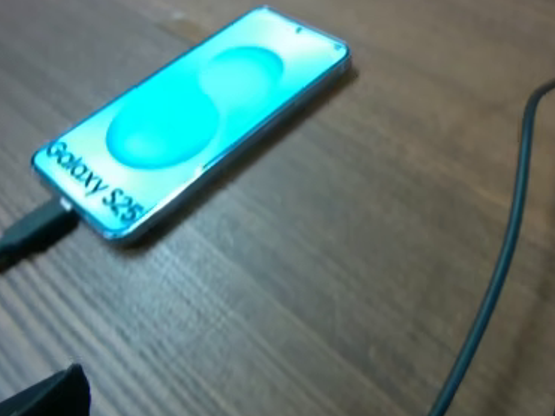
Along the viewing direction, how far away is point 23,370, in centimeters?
16.8 centimeters

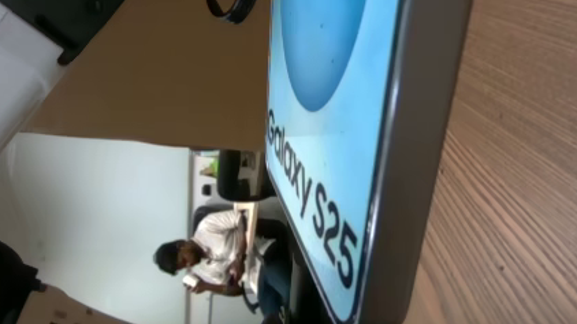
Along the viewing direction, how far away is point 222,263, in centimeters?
252.5 centimeters

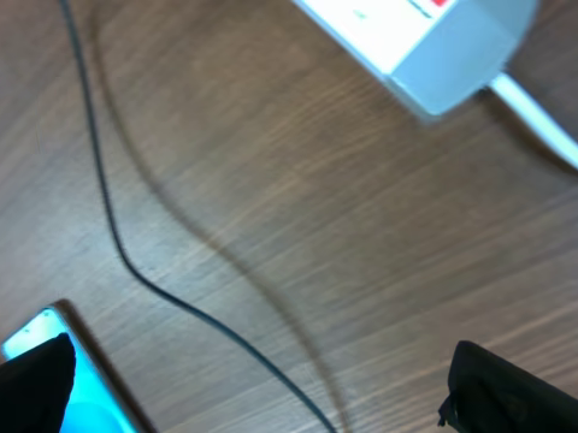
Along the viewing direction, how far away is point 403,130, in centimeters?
20.0 centimeters

